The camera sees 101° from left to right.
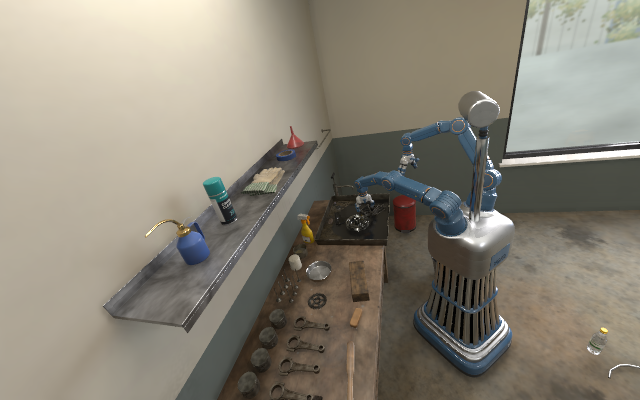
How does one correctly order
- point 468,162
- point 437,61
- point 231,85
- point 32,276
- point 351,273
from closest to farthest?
point 32,276
point 231,85
point 351,273
point 437,61
point 468,162

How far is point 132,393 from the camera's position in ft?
2.47

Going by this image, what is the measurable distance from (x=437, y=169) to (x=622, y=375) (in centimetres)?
199.9

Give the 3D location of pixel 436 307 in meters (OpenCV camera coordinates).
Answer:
(0.790, 0.729, 1.789)

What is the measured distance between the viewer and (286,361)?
3.747 ft

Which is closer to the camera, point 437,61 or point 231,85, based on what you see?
point 231,85

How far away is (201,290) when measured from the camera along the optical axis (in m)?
0.72

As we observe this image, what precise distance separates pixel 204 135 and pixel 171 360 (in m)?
0.82

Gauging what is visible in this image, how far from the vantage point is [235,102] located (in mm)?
1282

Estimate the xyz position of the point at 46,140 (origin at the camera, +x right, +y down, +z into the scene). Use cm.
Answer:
(-61.7, -13.4, 59.5)

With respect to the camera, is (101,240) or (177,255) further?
(177,255)

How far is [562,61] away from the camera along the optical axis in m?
3.53

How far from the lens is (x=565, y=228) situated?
263.2 cm

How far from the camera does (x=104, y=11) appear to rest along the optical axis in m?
0.72

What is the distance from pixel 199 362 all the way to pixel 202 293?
481 millimetres

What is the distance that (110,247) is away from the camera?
714mm

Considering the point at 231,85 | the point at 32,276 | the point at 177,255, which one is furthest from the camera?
the point at 231,85

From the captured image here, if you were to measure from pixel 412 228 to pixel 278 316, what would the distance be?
216.8 cm

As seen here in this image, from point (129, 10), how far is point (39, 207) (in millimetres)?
625

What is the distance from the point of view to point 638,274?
6.826 ft

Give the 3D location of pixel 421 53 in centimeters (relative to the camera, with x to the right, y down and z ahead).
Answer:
(92.3, -133.2, 239.9)

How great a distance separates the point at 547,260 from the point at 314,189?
7.132 feet

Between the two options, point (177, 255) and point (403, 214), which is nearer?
point (177, 255)
